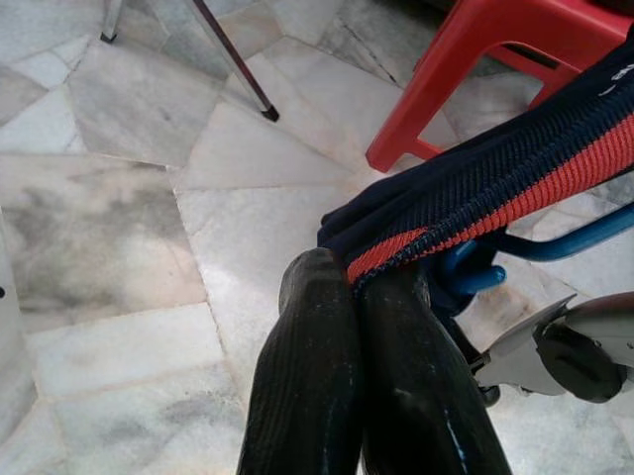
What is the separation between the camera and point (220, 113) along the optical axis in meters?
0.804

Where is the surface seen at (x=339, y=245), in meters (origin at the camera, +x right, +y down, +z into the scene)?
(0.004, 0.002, 0.089)

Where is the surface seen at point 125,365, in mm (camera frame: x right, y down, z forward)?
(-314, 207, 645)

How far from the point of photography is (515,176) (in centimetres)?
6.7

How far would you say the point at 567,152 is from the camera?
2.62 inches

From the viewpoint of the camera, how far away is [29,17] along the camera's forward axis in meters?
0.814

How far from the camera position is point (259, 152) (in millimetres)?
790

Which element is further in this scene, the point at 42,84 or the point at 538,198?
the point at 42,84

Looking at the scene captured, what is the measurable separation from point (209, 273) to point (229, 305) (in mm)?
67

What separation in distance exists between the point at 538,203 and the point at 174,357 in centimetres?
68.3

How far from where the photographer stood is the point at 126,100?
2.576 ft

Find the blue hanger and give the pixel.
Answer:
[467, 277]

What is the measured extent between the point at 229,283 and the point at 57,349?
0.939 feet

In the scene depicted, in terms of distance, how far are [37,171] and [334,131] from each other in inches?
22.08

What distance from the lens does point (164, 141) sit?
770mm

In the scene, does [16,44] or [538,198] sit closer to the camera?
[538,198]

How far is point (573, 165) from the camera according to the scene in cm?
6.7

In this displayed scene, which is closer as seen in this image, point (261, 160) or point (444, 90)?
point (444, 90)
